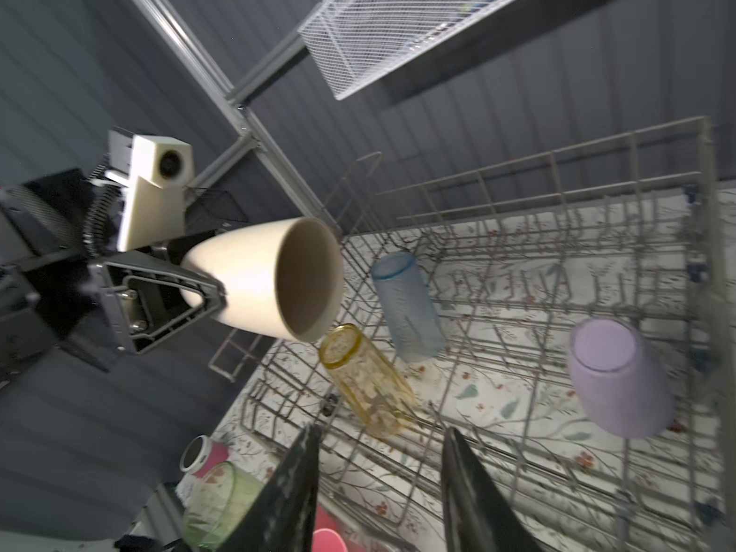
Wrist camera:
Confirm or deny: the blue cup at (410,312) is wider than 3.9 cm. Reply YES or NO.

YES.

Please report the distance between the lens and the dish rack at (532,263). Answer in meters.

The estimated depth of the dish rack at (532,263) from the camera is 0.54 m.

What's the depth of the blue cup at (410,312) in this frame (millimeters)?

The blue cup at (410,312) has a depth from the camera of 439 mm.

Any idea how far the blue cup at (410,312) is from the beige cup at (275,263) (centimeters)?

The vector from the blue cup at (410,312) to the beige cup at (275,263) has a length of 29 cm.

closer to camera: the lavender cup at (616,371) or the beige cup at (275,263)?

Of the two, the lavender cup at (616,371) and the beige cup at (275,263), the one nearest the camera is the beige cup.

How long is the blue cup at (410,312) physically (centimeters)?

End to end, the blue cup at (410,312) spans about 15 cm.

